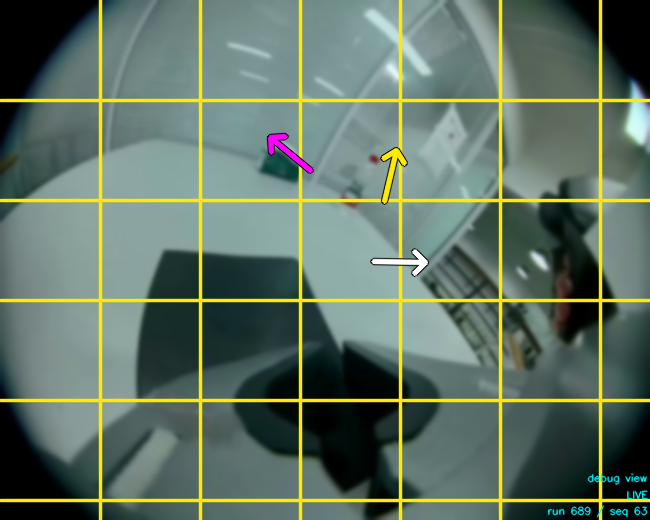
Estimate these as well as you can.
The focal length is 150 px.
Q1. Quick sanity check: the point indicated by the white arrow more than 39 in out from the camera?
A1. Yes.

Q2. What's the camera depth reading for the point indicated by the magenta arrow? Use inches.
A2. 21.2 in.

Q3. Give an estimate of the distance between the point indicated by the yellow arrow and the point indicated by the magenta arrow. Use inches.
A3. 27.1 in.

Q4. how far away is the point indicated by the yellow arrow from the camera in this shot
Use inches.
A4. 28.9 in.

